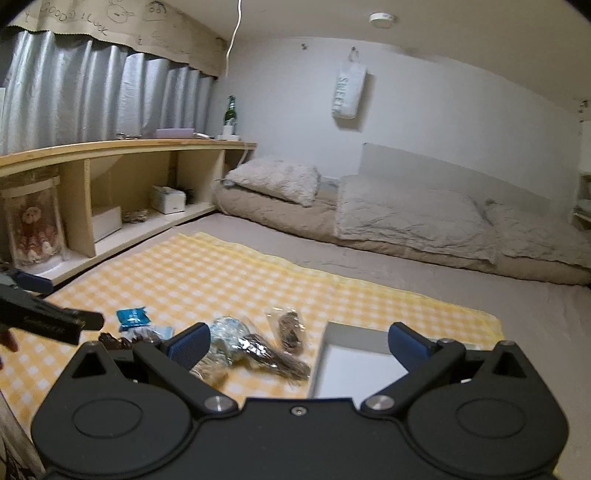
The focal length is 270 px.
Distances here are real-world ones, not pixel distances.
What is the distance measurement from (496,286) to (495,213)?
495 millimetres

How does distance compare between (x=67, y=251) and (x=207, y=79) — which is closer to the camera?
(x=67, y=251)

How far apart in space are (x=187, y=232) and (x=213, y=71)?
1.03 metres

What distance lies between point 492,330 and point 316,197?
2.835 feet

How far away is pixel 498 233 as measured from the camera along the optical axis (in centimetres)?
102.9

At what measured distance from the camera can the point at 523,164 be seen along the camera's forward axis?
1092 mm

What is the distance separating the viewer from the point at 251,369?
419 millimetres

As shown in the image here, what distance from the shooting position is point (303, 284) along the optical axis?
2.380 ft

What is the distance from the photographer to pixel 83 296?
0.44 m

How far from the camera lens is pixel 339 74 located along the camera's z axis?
3.615 feet

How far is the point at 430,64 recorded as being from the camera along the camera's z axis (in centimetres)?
104.4

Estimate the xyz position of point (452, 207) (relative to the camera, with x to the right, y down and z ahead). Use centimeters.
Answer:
(67.1, -22.0, 109.1)

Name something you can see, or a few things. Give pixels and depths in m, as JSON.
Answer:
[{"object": "bags", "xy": [259, 351], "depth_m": 0.422}, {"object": "box", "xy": [355, 366], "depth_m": 0.455}]

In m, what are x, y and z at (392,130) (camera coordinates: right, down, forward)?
(0.452, -0.634, 1.231)

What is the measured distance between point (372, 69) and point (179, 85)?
0.96 metres

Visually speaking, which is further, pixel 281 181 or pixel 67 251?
pixel 281 181

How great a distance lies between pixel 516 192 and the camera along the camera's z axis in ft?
3.78
